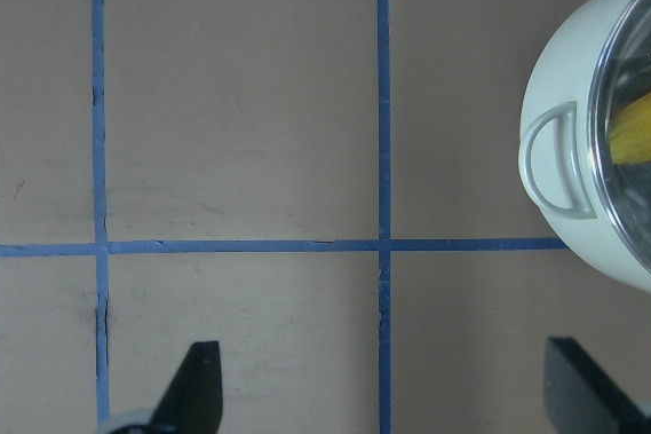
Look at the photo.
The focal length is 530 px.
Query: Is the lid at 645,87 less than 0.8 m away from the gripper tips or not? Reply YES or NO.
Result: YES
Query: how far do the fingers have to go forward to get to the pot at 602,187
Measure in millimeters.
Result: The pot at 602,187: 150 mm.
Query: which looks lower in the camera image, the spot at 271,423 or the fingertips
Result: The spot at 271,423 is lower in the camera image.
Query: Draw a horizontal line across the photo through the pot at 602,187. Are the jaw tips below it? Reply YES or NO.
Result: YES.
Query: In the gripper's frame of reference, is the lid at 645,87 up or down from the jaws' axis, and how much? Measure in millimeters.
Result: The gripper should go 87 mm up.
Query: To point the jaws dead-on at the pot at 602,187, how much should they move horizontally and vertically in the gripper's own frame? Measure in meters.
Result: You'd move 0.14 m to the right and 0.03 m up.
